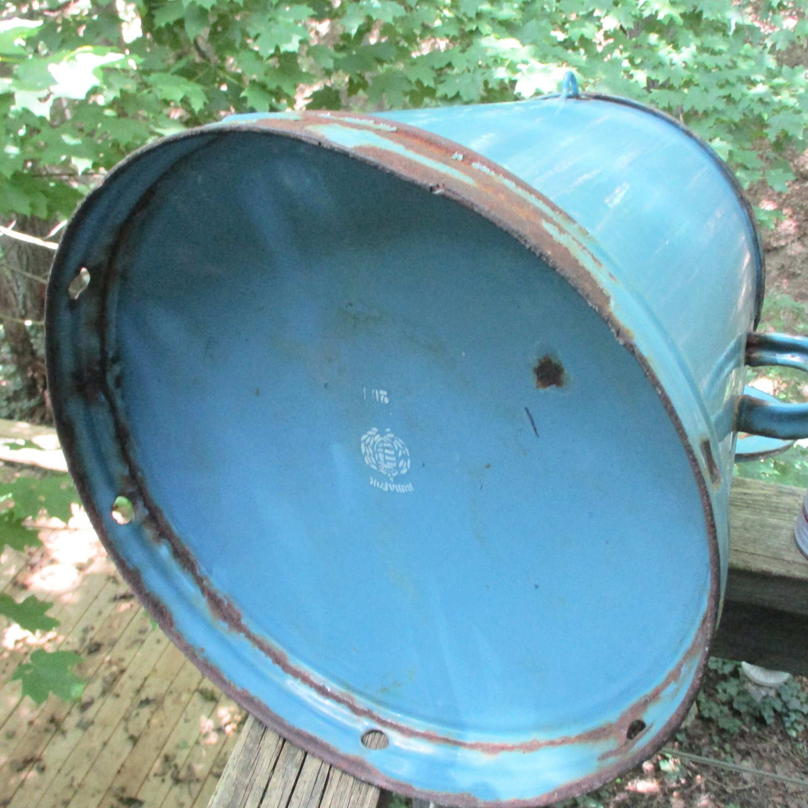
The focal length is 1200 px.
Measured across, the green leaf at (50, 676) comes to 7.0 cm.
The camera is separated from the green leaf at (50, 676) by 120.0 cm.
